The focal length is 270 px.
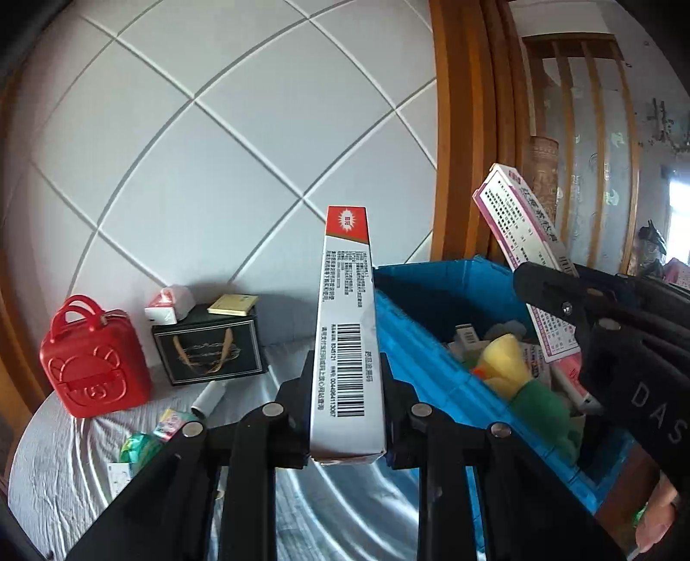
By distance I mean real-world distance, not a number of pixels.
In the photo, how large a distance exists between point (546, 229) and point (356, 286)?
0.097 m

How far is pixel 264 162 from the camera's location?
1.996ft

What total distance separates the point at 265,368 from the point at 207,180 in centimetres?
51.6

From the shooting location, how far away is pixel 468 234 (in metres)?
0.838

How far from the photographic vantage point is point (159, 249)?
1.858 feet

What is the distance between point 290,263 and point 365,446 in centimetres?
70.2

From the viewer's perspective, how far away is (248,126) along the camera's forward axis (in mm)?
552

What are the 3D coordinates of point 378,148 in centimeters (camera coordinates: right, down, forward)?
(10.4, -43.4, 71.9)

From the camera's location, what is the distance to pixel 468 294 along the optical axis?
0.693 meters

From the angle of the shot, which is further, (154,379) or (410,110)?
(410,110)

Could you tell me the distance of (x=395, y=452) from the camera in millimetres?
68

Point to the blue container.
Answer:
(431,327)

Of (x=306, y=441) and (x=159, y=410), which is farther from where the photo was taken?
(x=159, y=410)

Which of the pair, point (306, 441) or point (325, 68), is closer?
point (306, 441)

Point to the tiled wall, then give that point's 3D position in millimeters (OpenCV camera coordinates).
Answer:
(215, 151), at (-323, -353, 543)

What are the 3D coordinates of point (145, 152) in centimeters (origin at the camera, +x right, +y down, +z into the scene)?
(-50.1, -35.1, 45.6)

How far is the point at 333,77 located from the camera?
22.64 inches

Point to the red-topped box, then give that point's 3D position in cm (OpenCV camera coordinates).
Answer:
(345, 327), at (0.0, 1.4, 10.0)

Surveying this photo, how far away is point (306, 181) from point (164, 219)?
0.394 metres

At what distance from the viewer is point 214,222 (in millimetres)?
613
